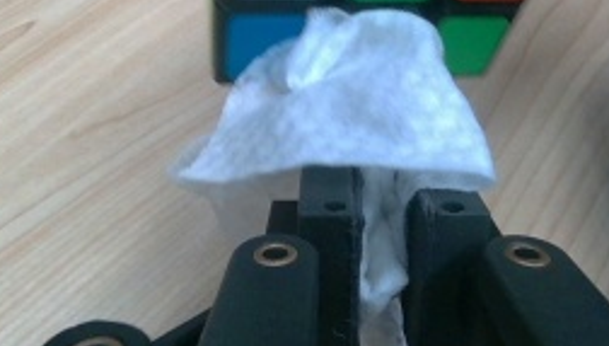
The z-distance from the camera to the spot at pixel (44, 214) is 17 centimetres.
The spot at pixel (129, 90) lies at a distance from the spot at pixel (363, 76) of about 14 centimetres.
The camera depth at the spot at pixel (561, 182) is 18 centimetres.
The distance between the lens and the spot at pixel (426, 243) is 8 centimetres.
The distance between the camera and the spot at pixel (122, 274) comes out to 16 centimetres.
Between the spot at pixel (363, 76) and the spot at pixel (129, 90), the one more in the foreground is the spot at pixel (363, 76).
